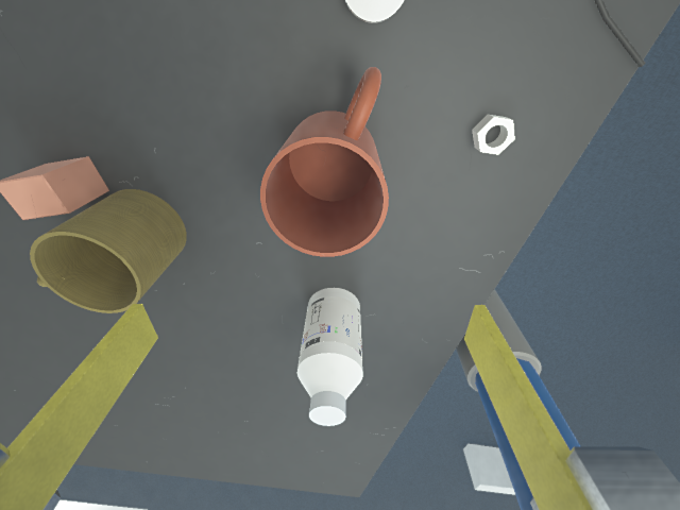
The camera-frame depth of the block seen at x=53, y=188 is 229 mm.
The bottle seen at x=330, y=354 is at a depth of 263 mm.
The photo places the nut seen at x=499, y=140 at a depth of 240 mm.
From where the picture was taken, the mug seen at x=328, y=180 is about 264 mm away.
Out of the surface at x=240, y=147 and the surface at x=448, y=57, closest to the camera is the surface at x=448, y=57.
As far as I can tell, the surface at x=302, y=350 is 285 mm from the camera.
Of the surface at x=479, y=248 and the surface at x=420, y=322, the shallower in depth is the surface at x=479, y=248.
